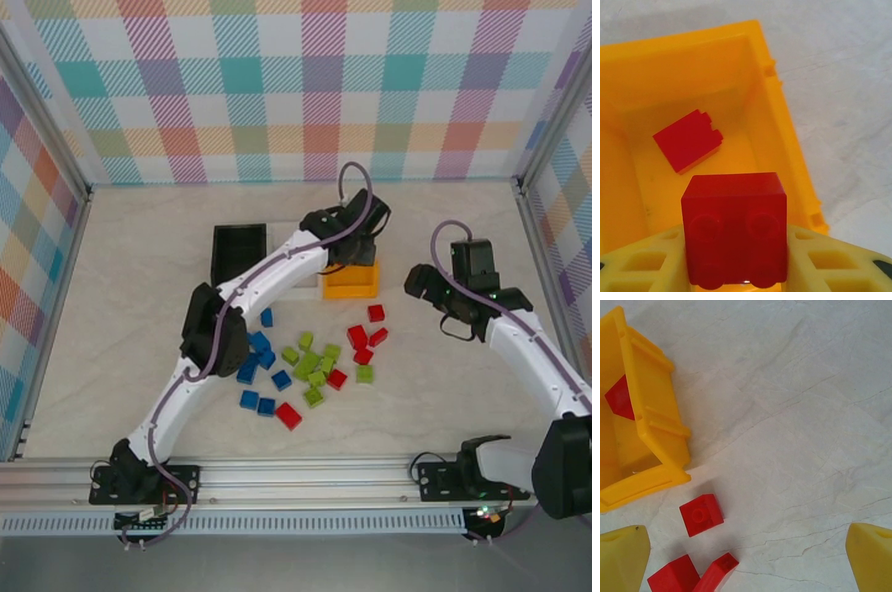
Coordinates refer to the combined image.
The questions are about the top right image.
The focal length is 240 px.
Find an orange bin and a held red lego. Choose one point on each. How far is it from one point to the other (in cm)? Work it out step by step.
Orange bin: pixel (787, 140), depth ≈ 13.5 cm
Held red lego: pixel (733, 213), depth ≈ 7.2 cm
Offset across the image ≈ 3.8 cm
Depth offset = 13.5 − 7.2 = 6.3 cm
Distance = √(offset across the image² + depth offset²) = √(3.8² + 6.3²) = 7.4 cm
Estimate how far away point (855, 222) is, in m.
0.211
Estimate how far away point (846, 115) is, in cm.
22.6
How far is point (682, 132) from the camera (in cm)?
17.2
